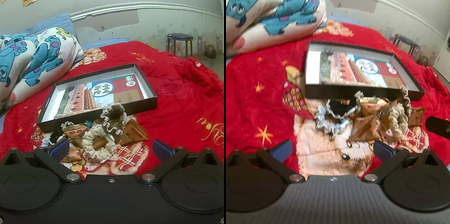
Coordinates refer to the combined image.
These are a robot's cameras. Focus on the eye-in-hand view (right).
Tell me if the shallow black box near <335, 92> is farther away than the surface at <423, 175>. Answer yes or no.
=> Yes.
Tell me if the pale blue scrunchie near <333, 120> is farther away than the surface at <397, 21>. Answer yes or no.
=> No.
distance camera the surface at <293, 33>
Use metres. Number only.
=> 0.377
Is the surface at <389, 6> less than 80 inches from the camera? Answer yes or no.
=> Yes.
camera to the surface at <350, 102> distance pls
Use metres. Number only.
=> 0.237
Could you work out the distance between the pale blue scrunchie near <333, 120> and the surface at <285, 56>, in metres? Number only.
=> 0.260
